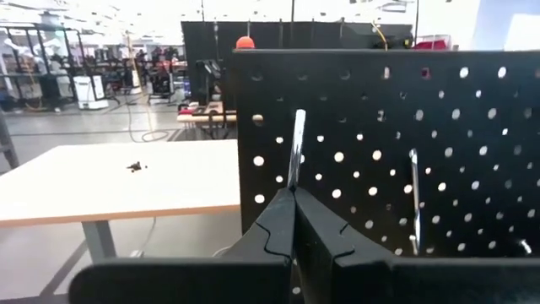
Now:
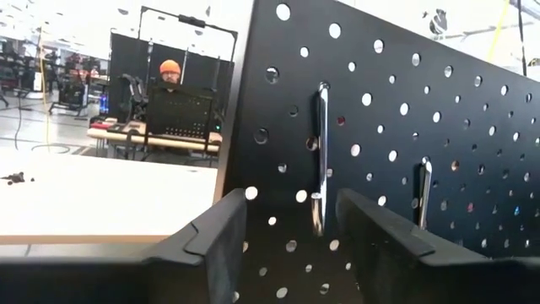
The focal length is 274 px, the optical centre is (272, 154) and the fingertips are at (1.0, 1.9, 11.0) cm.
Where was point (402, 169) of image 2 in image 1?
[390, 162]
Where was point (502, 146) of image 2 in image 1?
[508, 125]
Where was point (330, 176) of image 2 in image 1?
[319, 179]
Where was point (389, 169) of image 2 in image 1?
[375, 165]
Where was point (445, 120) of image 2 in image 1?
[430, 115]
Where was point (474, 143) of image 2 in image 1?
[469, 128]
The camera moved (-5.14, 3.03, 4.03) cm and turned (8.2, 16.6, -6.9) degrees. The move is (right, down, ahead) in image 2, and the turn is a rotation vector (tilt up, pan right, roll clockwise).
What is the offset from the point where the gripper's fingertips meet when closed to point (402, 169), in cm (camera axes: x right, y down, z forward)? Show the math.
In image 1: (390, 162)
Lens distortion: small
With the camera's turn undone = (390, 162) rotated by (-8.2, -16.6, 6.9) degrees = (301, 209)
Parallax in x = 301 - 402 = -101 px
Pixels from centre = 301 - 272 = 29 px
Depth = (focal length * move right - pixels from centre * move ahead) / parallax = (274 * (-5.14) - 29 * 4.03) / (-101) = (-1408.36 - 116.87) / (-101) = -1525.23 / (-101) = 15.1 cm
Right of the camera = (x - centre x) * depth / focal length = (402 - 272) * 15.1 / 274 = 7.2 cm
Down from the camera = (y - centre y) * depth / focal length = (169 - 154) * 15.1 / 274 = 0.8 cm
From the fingertips = (right, down, depth) - fingertips = (7.2, 0.8, 15.1) - (1.0, 1.9, 11.0) = (6.2, -1.1, 4.1) cm
Between the fingers? no
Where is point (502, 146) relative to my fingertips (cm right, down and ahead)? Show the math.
In image 1: (508, 125)
Lens distortion: small
With the camera's turn undone = (508, 125) rotated by (-8.2, -16.6, 6.9) degrees = (394, 186)
Parallax in x = 394 - 502 = -108 px
Pixels from centre = 394 - 272 = 122 px
Depth = (focal length * move right - pixels from centre * move ahead) / parallax = (274 * (-5.14) - 122 * 4.03) / (-108) = (-1408.36 - 491.66) / (-108) = -1900.02 / (-108) = 17.6 cm
Right of the camera ~ 15.0 cm
Down from the camera ~ -0.5 cm
From the fingertips = (right, down, depth) - fingertips = (15.0, -0.5, 17.6) - (1.0, 1.9, 11.0) = (14.0, -2.4, 6.6) cm
Between the fingers? no
